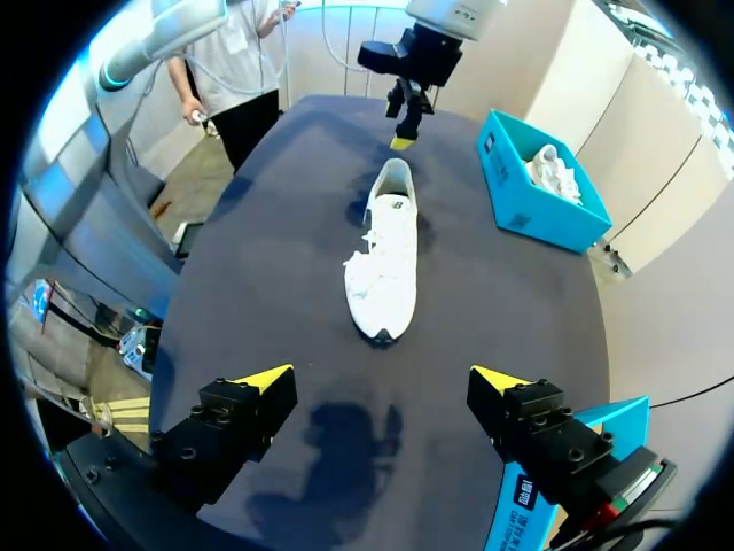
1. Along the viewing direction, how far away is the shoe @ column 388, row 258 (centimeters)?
About 33.0 cm
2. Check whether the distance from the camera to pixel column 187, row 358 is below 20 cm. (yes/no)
No
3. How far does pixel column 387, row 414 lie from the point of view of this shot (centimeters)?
About 31.2 cm
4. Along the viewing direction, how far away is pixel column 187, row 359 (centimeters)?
About 29.9 cm
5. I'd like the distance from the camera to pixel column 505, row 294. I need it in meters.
About 0.417 m
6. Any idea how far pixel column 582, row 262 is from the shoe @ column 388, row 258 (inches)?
About 21.9 in
